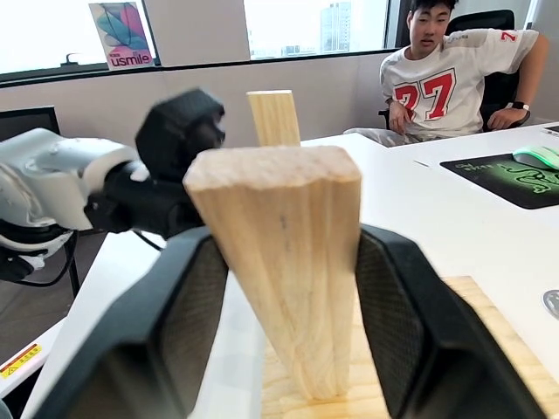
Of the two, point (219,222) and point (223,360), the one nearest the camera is point (219,222).
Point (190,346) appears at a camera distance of 2.7 inches.
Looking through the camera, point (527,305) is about 11.6 inches away.
